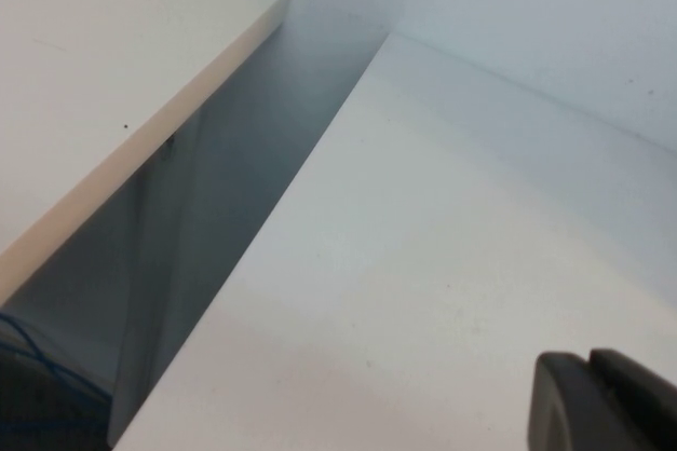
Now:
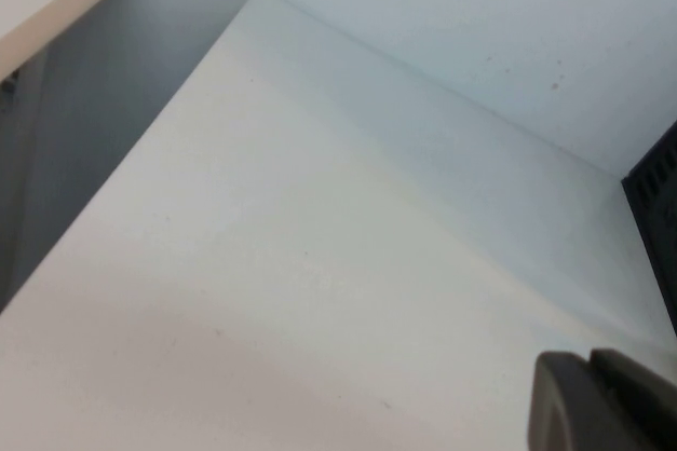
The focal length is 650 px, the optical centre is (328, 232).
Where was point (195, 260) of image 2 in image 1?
[346, 299]
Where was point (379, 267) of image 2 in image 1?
[525, 303]
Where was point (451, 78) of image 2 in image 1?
[593, 103]
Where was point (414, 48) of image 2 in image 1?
[552, 75]
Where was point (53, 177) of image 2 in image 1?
[205, 215]
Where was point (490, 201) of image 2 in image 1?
[643, 231]
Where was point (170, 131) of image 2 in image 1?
[317, 175]
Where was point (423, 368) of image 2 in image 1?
hidden
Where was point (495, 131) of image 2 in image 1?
[644, 156]
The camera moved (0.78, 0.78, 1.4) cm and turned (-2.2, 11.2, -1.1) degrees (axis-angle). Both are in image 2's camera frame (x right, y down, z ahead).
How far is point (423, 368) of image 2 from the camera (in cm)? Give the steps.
In image 1: hidden, so can't triangulate
Estimated depth: about 32.9 cm
